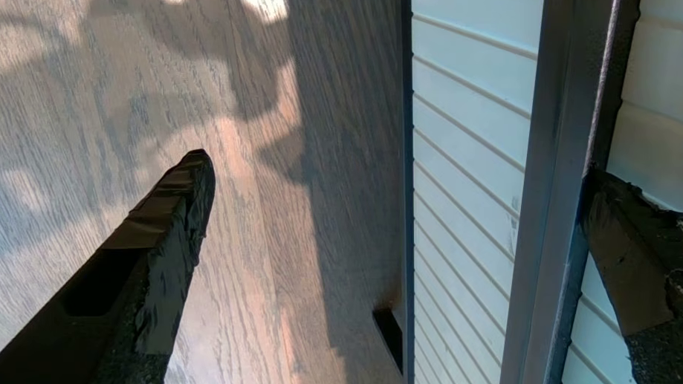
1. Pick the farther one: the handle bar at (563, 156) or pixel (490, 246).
Pixel (490, 246).
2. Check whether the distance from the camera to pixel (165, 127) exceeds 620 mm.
No.
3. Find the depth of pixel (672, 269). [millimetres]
About 88 mm.
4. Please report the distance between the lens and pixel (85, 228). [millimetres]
About 381 mm.
